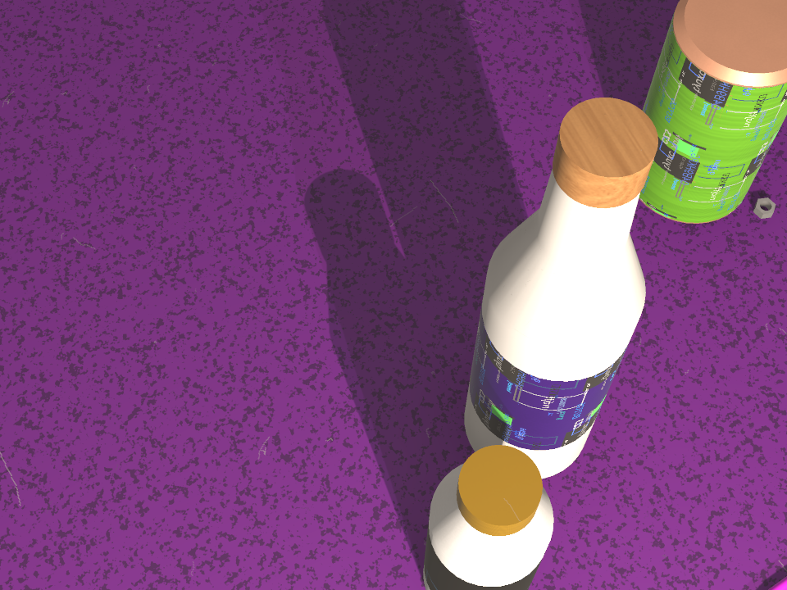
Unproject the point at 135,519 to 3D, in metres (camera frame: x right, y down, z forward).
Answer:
(-0.120, 0.104, 0.522)

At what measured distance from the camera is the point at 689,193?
57.2 cm

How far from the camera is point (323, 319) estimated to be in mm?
572

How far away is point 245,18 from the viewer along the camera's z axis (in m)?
0.67

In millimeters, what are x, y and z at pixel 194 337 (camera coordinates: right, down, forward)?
(-100, 21, 567)

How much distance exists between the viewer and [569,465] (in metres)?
0.53

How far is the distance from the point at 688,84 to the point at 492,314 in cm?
16.8

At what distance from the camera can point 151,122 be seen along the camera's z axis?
0.63m

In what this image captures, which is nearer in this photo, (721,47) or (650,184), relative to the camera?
(721,47)

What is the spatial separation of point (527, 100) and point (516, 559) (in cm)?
30.5

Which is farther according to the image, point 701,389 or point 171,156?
point 171,156

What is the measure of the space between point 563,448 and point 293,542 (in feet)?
0.43

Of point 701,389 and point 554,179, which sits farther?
point 701,389

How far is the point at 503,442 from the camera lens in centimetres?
50.0

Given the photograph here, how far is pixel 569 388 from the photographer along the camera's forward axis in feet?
1.44

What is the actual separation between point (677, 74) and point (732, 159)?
0.183ft

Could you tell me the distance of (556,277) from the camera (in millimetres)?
388
